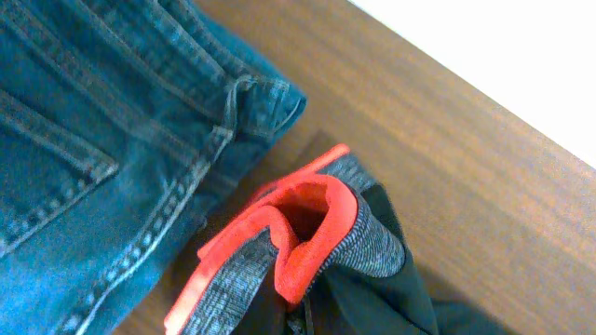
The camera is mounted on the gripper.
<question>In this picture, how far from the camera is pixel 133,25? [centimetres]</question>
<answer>~20.9 centimetres</answer>
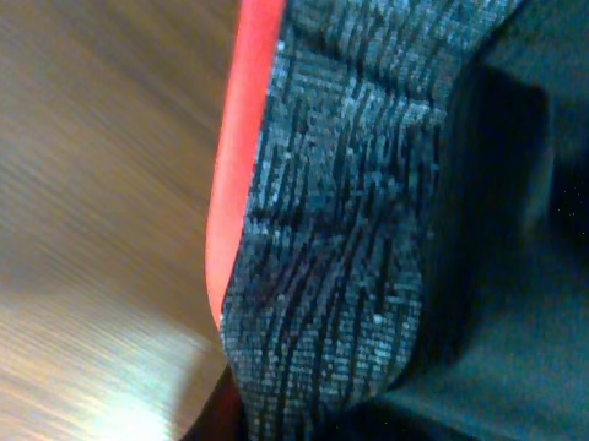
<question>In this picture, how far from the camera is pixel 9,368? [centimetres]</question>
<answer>~8.8 centimetres</answer>
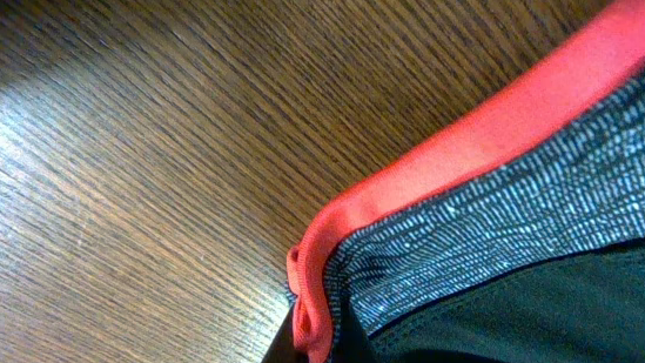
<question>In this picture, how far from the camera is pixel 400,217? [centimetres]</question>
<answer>~8.3 centimetres</answer>
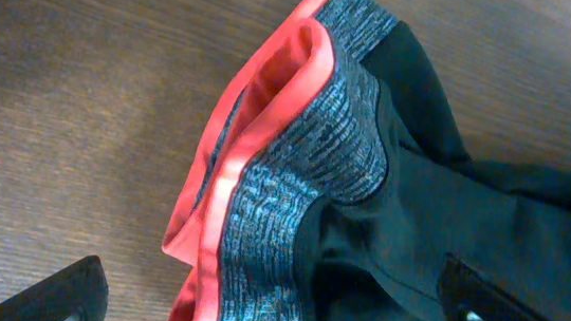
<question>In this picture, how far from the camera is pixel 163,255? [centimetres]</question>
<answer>~17.3 centimetres</answer>
